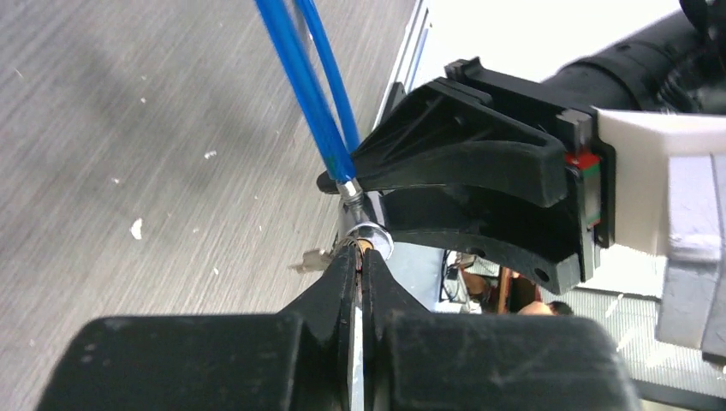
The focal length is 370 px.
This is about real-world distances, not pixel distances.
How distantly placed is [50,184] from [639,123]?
227 millimetres

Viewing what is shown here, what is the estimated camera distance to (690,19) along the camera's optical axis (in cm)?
15.8

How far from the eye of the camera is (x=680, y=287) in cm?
8.9

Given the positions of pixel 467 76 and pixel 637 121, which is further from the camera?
pixel 467 76

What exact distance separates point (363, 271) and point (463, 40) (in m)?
0.666

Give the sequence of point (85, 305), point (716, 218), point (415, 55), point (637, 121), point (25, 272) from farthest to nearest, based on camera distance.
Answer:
1. point (415, 55)
2. point (85, 305)
3. point (25, 272)
4. point (637, 121)
5. point (716, 218)

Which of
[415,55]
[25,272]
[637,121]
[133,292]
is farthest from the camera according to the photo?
[415,55]

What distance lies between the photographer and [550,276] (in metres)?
0.153

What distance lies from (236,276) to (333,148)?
144mm

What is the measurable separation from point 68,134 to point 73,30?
4.7cm

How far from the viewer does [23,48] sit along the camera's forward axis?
148 millimetres

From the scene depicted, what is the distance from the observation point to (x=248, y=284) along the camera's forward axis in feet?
0.896

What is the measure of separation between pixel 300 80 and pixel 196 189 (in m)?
0.113

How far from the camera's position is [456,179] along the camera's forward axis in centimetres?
15.5

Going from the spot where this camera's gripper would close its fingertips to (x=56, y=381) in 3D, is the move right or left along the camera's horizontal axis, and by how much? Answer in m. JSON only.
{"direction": "left", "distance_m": 0.023}

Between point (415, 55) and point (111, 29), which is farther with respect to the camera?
point (415, 55)

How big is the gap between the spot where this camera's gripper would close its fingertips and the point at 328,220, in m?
0.225

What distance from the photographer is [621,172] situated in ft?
0.414

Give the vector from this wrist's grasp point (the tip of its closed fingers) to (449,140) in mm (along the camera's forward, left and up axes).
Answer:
(23, -44, 49)

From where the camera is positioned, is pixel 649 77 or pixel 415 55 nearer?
pixel 649 77

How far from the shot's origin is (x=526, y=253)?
156 mm

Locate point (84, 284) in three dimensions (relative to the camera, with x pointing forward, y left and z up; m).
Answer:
(0.172, 0.131, -0.037)

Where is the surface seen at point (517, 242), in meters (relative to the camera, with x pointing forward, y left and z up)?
(0.160, -0.067, -0.016)

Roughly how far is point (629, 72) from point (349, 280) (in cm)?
14.8

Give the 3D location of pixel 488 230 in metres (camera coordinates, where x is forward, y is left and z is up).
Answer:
(0.170, -0.058, -0.011)

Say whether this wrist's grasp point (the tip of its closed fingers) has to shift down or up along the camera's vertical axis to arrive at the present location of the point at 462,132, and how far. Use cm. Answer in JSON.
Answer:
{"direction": "up", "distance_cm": 5.2}

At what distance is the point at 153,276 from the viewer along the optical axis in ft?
0.668
